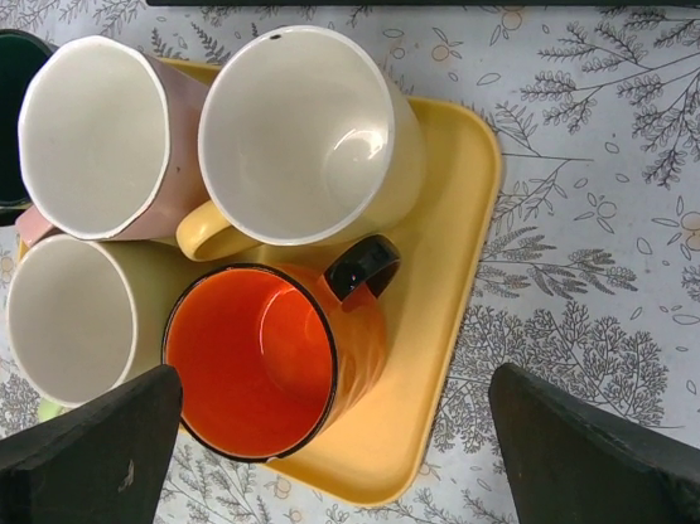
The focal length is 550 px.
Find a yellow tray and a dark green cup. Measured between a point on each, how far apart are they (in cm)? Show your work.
Yellow tray: pixel (361, 462), depth: about 31.3 cm
Dark green cup: pixel (0, 63), depth: about 28.6 cm
Difference across the image: about 29.1 cm
Depth difference = 31.3 - 28.6 = 2.7 cm
Total distance = sqrt(difference across the image^2 + depth difference^2) = sqrt(29.1^2 + 2.7^2) = 29.2 cm
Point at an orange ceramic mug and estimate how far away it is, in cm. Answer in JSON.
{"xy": [275, 333], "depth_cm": 31.6}
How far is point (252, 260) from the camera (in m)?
0.28
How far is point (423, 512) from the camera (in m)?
0.30
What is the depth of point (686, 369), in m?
0.25
